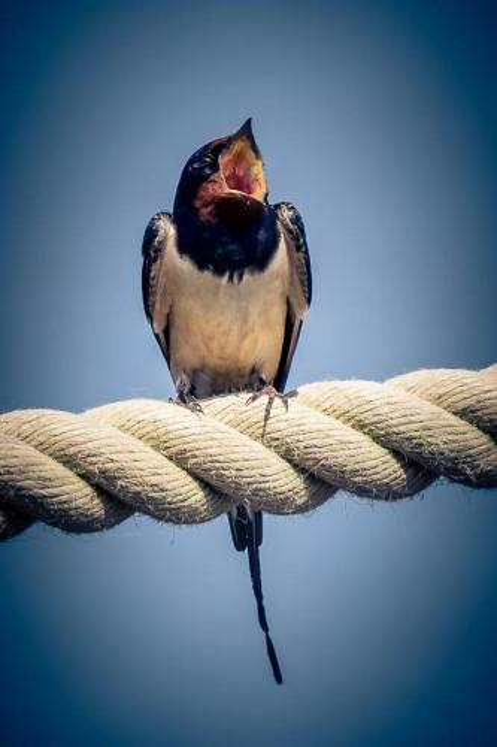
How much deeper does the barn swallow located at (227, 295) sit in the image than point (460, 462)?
roughly 100 mm
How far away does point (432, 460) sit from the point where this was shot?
roughly 247 mm
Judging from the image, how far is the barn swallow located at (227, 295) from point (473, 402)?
roughly 117 mm
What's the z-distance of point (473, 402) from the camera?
roughly 247 mm
